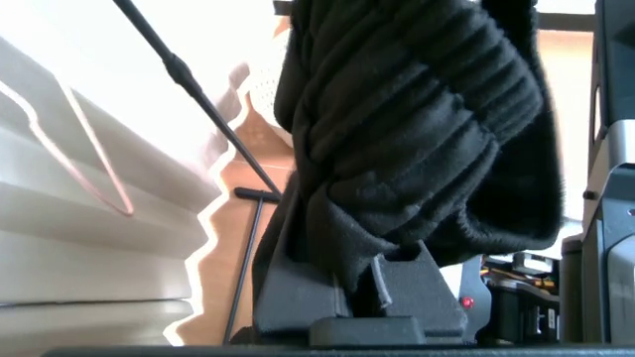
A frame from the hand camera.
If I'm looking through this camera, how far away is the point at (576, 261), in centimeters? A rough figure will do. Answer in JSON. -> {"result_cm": 40}
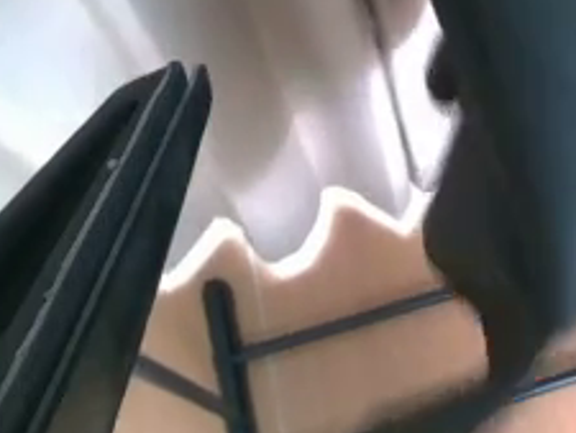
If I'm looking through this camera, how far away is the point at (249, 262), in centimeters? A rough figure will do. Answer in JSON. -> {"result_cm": 138}
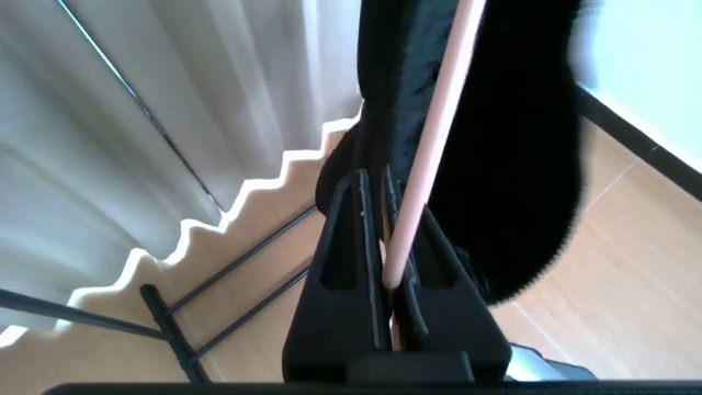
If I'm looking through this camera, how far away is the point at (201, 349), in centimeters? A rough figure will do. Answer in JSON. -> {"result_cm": 107}
